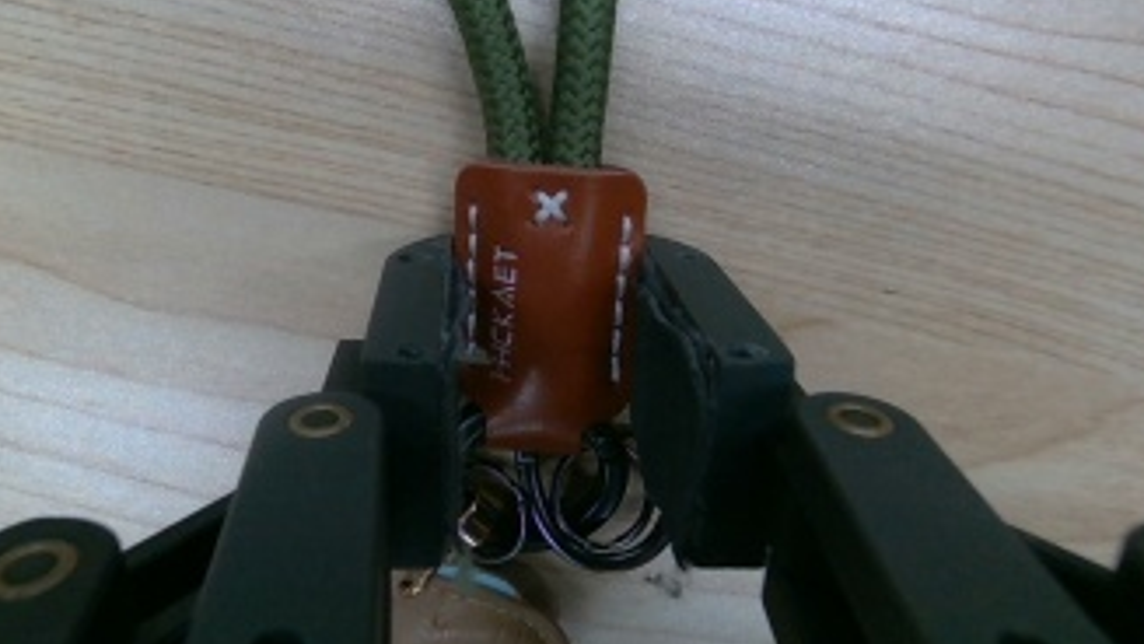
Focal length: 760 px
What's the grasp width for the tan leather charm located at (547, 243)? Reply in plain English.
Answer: The breadth of the tan leather charm located at (547, 243) is about 2cm.
